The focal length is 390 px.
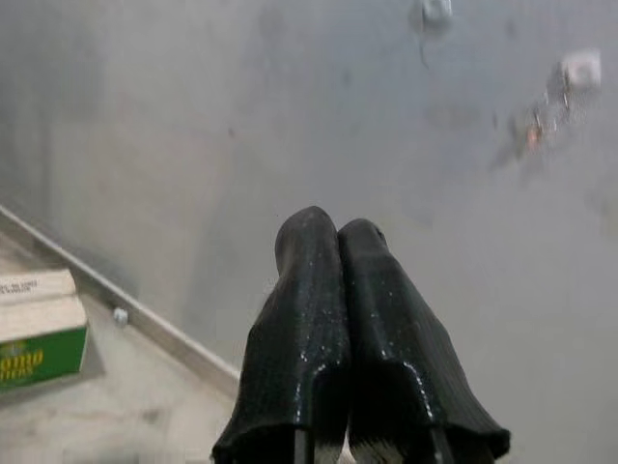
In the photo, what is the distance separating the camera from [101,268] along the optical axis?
106.4 centimetres

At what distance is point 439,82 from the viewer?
0.600 m

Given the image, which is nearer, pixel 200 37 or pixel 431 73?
pixel 431 73

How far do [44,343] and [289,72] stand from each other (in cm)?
75.3

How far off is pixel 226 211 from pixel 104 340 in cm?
50.7

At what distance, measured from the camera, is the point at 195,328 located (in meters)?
0.983

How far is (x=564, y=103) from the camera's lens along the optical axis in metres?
0.543

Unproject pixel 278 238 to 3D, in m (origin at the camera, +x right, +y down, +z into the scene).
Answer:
(-0.007, 0.002, 0.094)

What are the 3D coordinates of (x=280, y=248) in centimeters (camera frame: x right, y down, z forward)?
(-0.7, 0.4, 8.8)

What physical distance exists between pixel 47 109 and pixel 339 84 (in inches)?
29.45

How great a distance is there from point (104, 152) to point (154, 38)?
0.960ft

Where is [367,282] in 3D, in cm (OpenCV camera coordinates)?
(1.0, 0.9, 6.7)

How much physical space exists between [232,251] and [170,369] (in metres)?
0.388

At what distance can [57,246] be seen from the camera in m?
1.114

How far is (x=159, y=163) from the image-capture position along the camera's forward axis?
34.38 inches

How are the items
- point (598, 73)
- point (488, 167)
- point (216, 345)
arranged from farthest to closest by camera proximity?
point (216, 345) > point (488, 167) > point (598, 73)

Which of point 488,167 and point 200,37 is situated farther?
point 200,37

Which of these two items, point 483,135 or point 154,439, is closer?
point 483,135

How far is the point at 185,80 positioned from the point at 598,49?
699 mm

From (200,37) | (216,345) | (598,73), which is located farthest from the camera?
(216,345)

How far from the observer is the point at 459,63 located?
0.582 metres

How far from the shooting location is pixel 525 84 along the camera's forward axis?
21.89 inches

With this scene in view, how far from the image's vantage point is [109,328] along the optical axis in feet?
3.423
